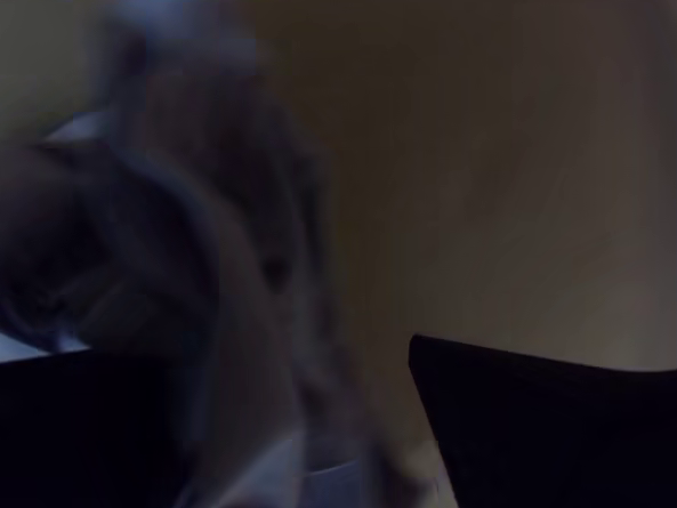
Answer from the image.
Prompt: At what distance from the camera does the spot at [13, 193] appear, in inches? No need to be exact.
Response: 4 inches

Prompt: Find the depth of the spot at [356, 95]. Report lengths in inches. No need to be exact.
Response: 6 inches

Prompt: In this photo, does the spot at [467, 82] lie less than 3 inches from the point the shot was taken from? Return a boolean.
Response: false

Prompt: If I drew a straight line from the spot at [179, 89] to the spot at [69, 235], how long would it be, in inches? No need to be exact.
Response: 3 inches

